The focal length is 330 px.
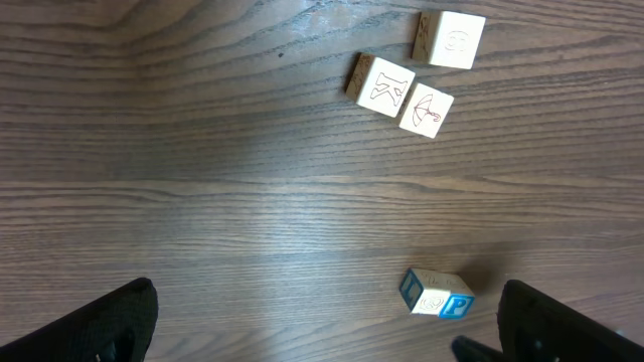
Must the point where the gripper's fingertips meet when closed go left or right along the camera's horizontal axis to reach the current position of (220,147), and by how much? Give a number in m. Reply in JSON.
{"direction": "left", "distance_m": 0.071}

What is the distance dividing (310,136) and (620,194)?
33.0 cm

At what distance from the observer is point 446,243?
0.312 metres

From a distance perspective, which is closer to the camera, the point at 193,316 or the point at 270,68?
the point at 270,68

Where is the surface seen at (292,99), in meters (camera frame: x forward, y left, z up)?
(0.223, 0.021, 0.057)

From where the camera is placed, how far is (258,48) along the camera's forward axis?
205 millimetres

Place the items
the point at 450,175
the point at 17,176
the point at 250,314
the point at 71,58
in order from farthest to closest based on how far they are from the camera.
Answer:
the point at 250,314, the point at 450,175, the point at 17,176, the point at 71,58

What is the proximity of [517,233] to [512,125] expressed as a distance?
0.121 m

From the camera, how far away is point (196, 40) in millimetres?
197

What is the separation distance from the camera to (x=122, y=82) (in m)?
0.198

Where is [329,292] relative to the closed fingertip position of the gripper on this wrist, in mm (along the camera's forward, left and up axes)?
(214, -7, -71)

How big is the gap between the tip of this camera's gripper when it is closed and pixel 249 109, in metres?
0.158

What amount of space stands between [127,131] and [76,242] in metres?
0.098

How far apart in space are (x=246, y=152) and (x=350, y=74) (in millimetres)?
91

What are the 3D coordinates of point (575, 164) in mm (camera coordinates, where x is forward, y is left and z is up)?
(300, -233, 16)

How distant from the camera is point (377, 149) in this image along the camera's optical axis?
0.830 ft

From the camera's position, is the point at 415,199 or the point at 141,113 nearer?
the point at 141,113

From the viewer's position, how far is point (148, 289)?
0.295 feet

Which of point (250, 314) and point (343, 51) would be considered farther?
point (250, 314)

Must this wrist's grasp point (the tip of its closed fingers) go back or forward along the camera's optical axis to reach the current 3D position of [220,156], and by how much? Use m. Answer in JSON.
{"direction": "forward", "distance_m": 0.136}

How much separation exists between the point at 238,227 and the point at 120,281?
0.344 feet

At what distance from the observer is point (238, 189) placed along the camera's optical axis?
0.245 m

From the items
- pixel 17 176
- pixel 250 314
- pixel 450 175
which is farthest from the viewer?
pixel 250 314

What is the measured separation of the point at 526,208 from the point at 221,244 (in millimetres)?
284

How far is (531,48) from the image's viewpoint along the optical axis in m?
0.241

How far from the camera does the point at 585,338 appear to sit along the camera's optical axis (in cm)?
6.4

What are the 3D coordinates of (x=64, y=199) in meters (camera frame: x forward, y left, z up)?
(0.222, 0.178, -0.012)
